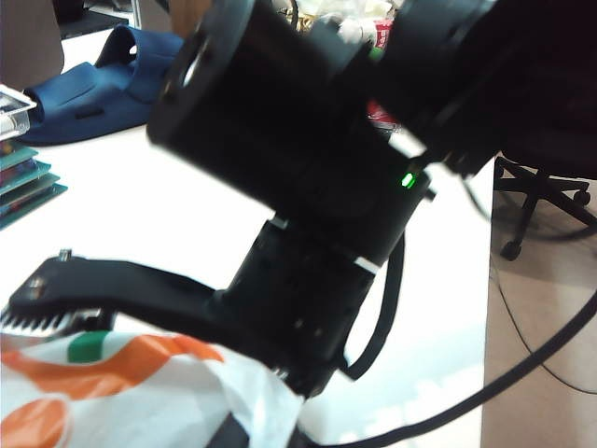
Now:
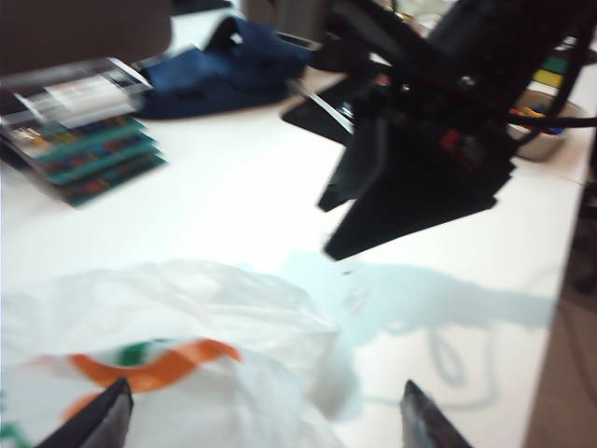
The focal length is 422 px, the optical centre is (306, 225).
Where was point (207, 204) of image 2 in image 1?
[122, 226]
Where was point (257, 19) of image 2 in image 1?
[153, 26]
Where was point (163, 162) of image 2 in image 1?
[62, 188]
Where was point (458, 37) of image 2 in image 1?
moved
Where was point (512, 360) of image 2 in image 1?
[459, 329]
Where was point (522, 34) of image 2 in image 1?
moved
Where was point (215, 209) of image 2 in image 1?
[132, 229]
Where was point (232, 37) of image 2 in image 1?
[127, 48]
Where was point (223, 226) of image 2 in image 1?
[143, 246]
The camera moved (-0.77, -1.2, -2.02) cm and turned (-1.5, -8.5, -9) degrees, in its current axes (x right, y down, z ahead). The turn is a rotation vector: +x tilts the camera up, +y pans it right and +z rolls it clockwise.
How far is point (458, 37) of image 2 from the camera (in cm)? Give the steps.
Match in image 1: it moved, so can't triangulate
Estimated depth ≈ 20.7 cm
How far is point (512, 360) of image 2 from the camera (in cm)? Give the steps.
Match in image 1: (459, 329)
Lens distortion: small
With the camera's turn undone = (459, 329) rotated by (1.5, 8.5, 9) degrees = (514, 353)
Shift in y = 353 - 360 = -7 px, too small to triangulate
Estimated depth ≈ 36.9 cm
